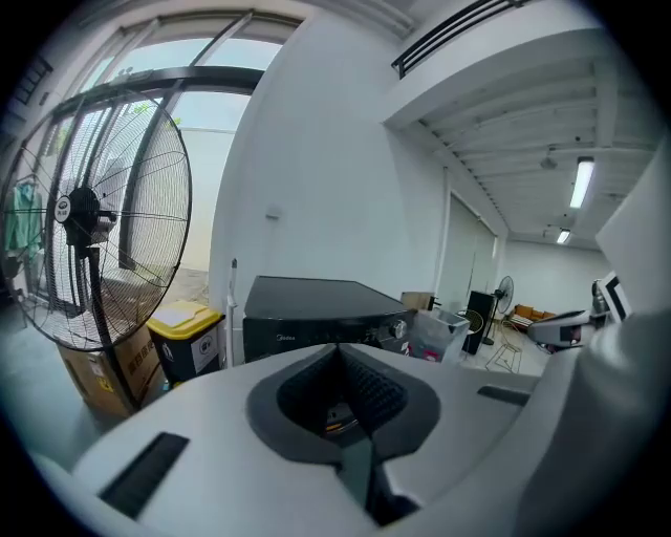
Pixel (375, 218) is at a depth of 131 cm.
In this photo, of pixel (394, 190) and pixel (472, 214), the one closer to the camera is pixel (394, 190).
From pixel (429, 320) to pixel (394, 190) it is 136 cm.
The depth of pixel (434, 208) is 166 cm.
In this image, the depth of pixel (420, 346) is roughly 150 cm.
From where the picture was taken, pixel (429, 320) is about 148 cm away.
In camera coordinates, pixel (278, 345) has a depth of 36 cm.
